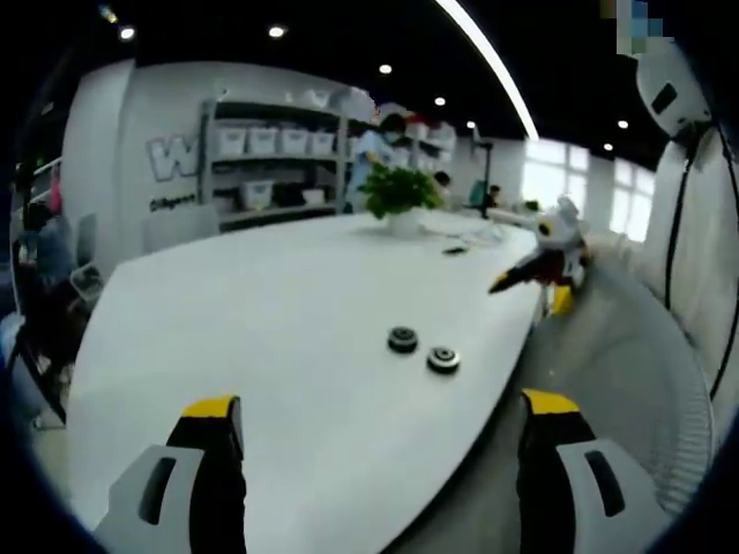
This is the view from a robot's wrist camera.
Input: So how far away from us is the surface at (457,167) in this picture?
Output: 456.4 cm
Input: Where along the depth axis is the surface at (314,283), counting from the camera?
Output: 53.1 cm
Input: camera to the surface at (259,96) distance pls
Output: 196.5 cm
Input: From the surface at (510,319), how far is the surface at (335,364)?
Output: 33.6 cm
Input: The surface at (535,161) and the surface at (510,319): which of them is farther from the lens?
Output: the surface at (535,161)
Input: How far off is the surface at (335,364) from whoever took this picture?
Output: 30.1 cm
